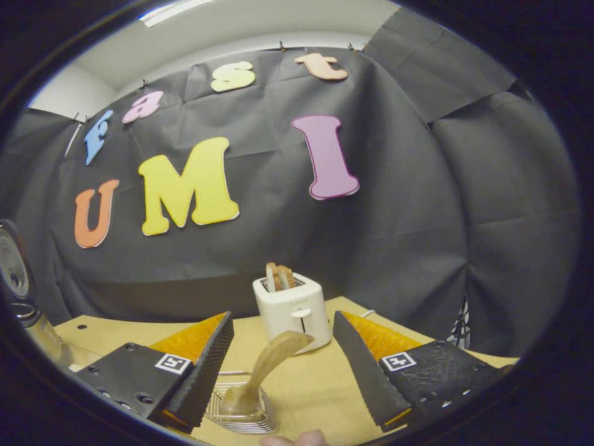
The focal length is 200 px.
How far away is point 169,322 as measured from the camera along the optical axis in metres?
0.515

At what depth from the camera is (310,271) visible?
0.585 metres

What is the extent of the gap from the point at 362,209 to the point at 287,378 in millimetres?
528

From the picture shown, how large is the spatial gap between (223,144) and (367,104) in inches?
20.76

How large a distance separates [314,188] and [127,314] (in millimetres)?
860

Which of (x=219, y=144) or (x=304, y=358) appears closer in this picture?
(x=304, y=358)

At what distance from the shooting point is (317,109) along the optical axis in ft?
1.960

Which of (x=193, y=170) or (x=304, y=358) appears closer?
(x=304, y=358)

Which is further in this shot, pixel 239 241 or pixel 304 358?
pixel 239 241

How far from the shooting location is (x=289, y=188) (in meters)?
0.573

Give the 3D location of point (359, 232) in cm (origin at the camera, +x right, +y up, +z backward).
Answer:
(18.9, -2.9, -59.2)

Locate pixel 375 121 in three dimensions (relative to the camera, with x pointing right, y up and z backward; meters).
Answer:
(0.279, 0.405, -0.592)

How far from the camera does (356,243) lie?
0.593 m

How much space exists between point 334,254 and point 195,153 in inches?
22.46

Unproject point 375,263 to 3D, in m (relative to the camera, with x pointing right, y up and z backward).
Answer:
(0.248, -0.136, -0.591)

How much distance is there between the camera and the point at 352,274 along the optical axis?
598mm

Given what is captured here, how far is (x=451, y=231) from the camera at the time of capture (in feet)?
1.852

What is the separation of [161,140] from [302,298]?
0.761 meters

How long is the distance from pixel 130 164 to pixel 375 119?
0.920 metres

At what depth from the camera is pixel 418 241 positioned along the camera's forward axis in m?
0.580

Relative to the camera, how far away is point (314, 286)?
37.7cm
